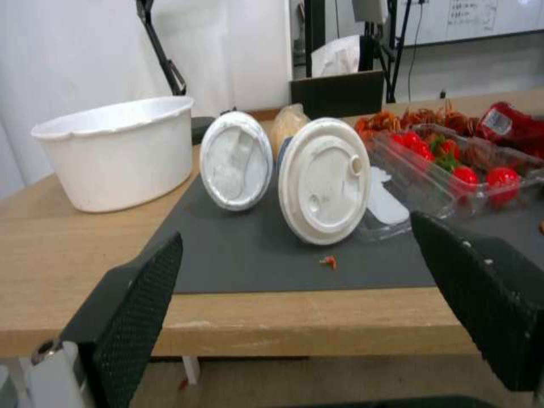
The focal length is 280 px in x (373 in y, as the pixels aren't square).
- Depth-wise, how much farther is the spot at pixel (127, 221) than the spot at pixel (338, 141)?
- ~5 inches.
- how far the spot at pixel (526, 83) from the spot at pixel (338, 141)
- ~132 inches.
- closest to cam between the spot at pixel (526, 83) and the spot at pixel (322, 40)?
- The spot at pixel (322, 40).
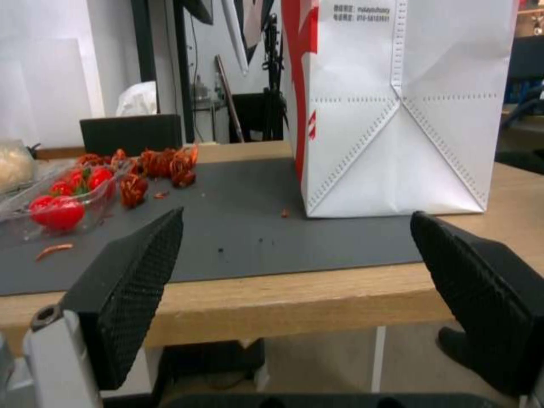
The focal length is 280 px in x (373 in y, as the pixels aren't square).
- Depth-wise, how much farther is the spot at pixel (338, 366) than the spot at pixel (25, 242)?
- ~34 inches.
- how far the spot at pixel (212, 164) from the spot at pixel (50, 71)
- ~21 inches.
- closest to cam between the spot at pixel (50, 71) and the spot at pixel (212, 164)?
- The spot at pixel (212, 164).
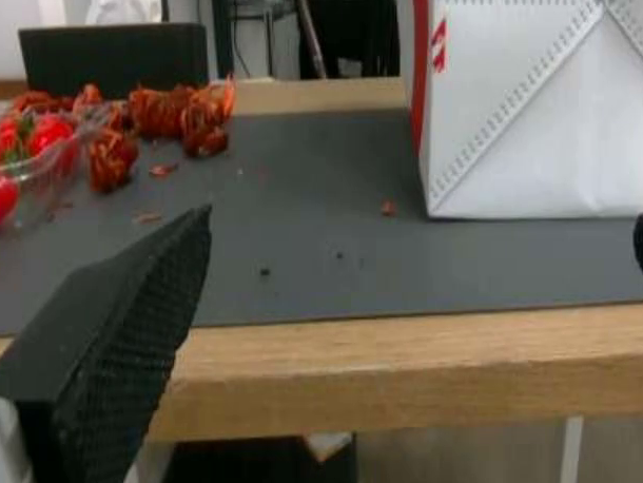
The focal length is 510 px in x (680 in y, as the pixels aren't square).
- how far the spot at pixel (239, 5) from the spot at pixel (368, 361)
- ~71 inches.
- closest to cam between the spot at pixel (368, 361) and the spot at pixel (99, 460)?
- The spot at pixel (99, 460).
